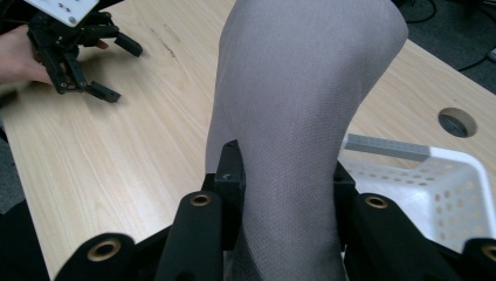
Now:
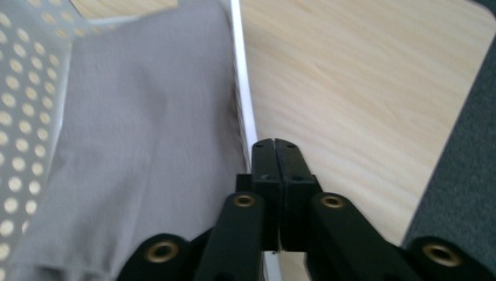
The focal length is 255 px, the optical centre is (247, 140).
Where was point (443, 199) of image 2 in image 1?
out of view
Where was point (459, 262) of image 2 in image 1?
on the gripper
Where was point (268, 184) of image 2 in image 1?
on the gripper
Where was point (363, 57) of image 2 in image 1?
out of view
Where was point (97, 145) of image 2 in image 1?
hidden
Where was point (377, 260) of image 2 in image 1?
on the gripper
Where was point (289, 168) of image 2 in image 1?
on the gripper
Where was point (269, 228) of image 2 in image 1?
on the gripper
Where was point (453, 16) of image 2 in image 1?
out of view
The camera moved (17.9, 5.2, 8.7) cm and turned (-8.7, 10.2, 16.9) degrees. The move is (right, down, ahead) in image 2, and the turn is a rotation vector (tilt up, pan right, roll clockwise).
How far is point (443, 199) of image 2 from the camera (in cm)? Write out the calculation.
Same point in image 1: out of view, so can't triangulate
Depth ≈ 83.4 cm
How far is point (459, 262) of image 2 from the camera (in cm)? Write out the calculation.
Same point in image 1: it moves with the camera, so can't triangulate
Depth ≈ 5.2 cm
